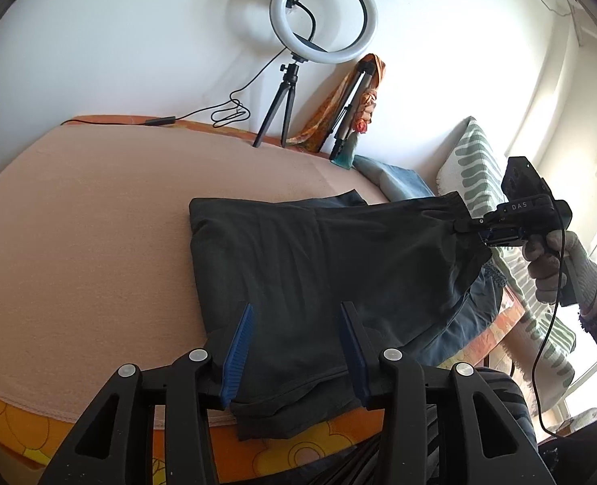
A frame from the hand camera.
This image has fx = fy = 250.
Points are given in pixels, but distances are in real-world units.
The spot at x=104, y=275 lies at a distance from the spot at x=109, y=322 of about 46 millimetres.
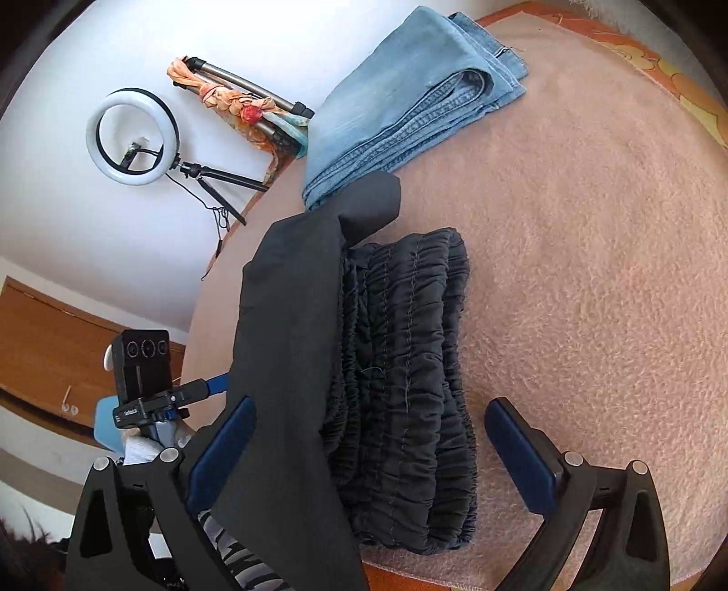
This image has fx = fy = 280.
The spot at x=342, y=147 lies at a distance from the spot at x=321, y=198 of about 57 millimetres.
